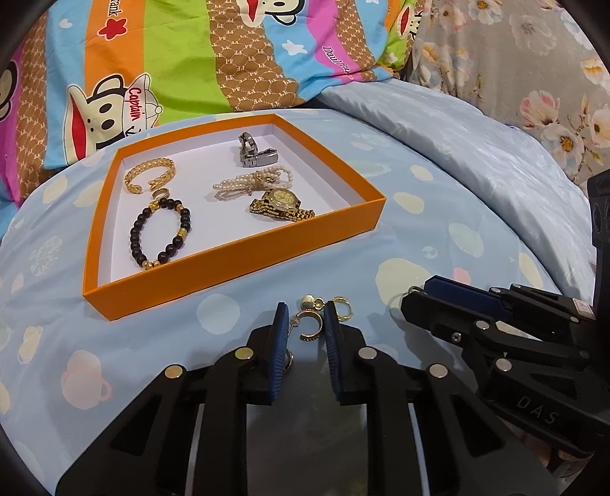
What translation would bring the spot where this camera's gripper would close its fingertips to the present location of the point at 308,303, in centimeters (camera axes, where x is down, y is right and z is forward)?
(-0.3, 0.2, 0.1)

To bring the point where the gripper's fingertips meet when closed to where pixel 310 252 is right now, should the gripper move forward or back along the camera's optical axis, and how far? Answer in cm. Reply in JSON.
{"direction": "forward", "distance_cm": 2.8}

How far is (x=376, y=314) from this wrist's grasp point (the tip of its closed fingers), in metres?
0.04

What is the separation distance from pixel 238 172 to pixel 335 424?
0.22 meters

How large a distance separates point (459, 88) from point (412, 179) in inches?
39.49

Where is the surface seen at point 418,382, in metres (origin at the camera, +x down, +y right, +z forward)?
(0.046, 0.039, 0.063)

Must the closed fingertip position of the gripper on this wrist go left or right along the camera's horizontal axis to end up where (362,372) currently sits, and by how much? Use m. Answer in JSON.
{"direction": "right", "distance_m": 0.020}

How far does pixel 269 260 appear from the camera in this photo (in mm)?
142

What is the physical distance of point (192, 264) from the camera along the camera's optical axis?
11.1 cm

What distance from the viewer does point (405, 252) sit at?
0.560ft

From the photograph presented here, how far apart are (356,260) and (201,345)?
0.11m

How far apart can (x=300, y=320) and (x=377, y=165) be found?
0.22 m

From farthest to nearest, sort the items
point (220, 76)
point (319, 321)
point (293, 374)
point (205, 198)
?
point (220, 76)
point (205, 198)
point (319, 321)
point (293, 374)

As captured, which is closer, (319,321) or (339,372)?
(339,372)

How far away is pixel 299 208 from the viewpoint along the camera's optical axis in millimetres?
190

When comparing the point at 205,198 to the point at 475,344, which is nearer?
the point at 475,344

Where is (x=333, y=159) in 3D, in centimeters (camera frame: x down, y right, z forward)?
(-8.0, 2.6, 20.2)

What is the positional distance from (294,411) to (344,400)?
0.04 m

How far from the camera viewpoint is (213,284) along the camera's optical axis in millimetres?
131

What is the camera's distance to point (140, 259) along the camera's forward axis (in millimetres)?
131

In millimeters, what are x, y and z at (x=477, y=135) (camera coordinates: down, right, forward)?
(-283, 437, 421)

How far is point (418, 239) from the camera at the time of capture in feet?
0.60

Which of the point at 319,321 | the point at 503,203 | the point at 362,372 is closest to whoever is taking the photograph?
the point at 362,372

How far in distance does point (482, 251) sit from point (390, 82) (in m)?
0.78

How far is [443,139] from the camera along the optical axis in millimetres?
310

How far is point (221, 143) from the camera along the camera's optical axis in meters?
0.26

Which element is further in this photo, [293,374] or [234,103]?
[234,103]
